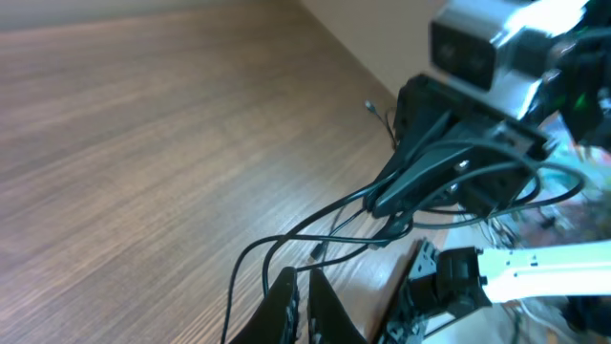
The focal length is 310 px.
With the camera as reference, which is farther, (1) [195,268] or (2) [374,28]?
(2) [374,28]

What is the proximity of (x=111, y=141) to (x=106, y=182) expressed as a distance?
6.9 cm

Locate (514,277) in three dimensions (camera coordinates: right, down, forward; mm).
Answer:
(280, 141, 412)

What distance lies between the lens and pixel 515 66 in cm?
16.3

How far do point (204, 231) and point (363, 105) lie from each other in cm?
56.4

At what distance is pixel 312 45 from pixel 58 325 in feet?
2.672

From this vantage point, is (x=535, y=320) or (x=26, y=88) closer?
(x=26, y=88)

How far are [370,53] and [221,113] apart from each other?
22.42 inches

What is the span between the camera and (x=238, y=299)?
1.408ft

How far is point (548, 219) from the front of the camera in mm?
2284

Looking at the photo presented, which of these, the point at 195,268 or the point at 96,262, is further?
the point at 195,268

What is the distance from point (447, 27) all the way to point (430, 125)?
5.8cm

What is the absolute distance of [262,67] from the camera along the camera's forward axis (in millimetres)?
718

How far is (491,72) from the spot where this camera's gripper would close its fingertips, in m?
0.151

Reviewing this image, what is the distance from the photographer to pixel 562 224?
2.219 m

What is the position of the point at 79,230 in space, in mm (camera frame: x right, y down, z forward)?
(-280, 71, 379)

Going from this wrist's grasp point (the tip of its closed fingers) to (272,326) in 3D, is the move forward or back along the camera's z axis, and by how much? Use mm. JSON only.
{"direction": "back", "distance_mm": 36}

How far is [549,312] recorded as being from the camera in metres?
1.679

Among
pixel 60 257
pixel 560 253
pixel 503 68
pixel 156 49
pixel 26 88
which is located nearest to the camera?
pixel 503 68

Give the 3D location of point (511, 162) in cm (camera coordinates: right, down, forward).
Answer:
(12.4, -0.6, 18.6)

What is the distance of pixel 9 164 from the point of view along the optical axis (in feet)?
1.244

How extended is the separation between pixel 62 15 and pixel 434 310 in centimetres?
79.2

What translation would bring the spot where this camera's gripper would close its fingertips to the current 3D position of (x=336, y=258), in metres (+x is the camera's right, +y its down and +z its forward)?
(0.054, 0.116, 0.448)

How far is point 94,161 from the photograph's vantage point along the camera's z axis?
430mm

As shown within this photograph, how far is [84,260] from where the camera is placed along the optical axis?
366 millimetres

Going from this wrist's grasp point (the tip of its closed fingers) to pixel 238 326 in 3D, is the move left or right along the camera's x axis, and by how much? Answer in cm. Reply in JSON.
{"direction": "left", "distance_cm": 9.0}

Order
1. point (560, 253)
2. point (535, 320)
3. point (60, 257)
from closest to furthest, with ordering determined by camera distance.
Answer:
point (60, 257), point (560, 253), point (535, 320)
